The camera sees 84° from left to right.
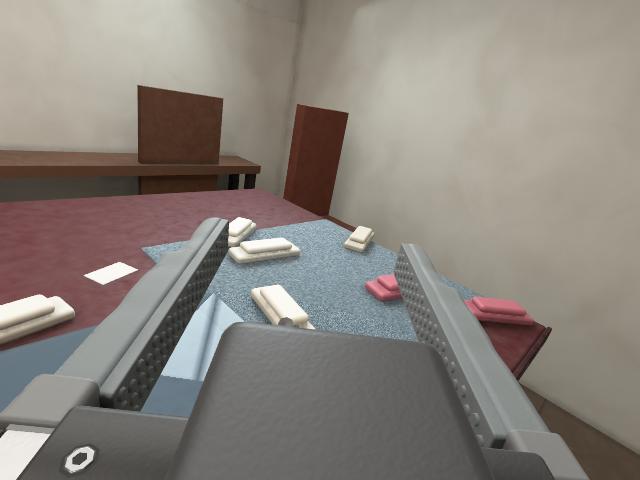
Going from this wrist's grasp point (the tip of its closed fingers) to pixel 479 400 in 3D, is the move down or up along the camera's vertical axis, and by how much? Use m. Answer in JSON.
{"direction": "down", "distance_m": 0.035}

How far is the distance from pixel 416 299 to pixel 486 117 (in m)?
2.21

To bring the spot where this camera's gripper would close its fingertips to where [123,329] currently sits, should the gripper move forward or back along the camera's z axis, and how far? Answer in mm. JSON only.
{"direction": "back", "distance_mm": 80}

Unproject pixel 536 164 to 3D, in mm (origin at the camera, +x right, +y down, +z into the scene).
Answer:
(1151, -401, 1877)

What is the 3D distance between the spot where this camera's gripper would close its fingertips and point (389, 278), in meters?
1.11

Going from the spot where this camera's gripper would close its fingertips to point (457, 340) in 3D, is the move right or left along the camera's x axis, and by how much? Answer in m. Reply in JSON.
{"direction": "right", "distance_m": 0.044}

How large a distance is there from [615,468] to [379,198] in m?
1.92

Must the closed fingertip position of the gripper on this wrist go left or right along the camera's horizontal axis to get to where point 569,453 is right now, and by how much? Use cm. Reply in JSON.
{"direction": "right", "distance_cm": 5.4}

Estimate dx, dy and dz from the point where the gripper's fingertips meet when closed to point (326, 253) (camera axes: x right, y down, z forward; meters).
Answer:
(0.030, 0.053, 1.310)

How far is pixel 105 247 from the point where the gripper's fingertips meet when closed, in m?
1.26

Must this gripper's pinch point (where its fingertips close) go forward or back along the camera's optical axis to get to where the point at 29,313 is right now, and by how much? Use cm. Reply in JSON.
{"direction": "forward", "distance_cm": 60.4}

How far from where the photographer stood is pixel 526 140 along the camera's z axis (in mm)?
1892

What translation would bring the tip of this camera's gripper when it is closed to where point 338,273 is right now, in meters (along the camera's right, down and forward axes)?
(0.072, 0.122, 1.158)

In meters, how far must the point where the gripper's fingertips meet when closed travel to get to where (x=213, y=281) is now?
1.01

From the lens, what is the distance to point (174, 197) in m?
1.80

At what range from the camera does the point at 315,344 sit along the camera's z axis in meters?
0.05

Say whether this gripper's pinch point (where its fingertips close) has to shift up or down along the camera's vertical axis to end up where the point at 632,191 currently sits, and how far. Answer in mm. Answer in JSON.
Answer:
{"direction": "up", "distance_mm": 227}

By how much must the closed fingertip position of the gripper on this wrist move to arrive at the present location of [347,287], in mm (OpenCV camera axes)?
(99, 163, 1069)

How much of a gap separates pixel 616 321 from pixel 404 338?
55.94 inches

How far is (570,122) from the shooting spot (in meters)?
1.75
